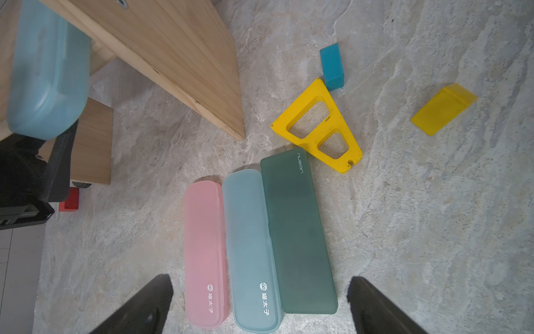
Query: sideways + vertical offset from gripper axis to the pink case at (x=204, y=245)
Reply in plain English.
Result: The in-plane displacement from the gripper axis to the pink case at (x=204, y=245) amounts to 9.6 cm to the left and 15.7 cm down.
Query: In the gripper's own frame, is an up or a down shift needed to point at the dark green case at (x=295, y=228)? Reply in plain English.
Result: To aim directly at the dark green case at (x=295, y=228), the end effector must shift, in its own frame, down.
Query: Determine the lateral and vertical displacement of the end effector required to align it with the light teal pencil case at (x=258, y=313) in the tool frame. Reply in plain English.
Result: Getting the TCP in line with the light teal pencil case at (x=258, y=313) takes 0.2 cm to the left and 20.4 cm down.
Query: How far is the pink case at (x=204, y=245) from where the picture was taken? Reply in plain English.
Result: The camera's distance to the pink case at (x=204, y=245) comes out to 32.4 cm.
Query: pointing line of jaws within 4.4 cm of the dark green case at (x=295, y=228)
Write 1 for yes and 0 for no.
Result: 0
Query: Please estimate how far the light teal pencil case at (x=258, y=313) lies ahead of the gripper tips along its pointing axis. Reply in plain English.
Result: Ignoring sideways offset, the light teal pencil case at (x=258, y=313) is ahead of the fingertips along the gripper's axis by 10.0 cm.
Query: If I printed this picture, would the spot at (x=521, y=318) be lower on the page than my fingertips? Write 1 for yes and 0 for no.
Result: 1.
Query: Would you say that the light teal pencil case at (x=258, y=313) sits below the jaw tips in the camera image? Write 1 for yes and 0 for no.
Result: 1.
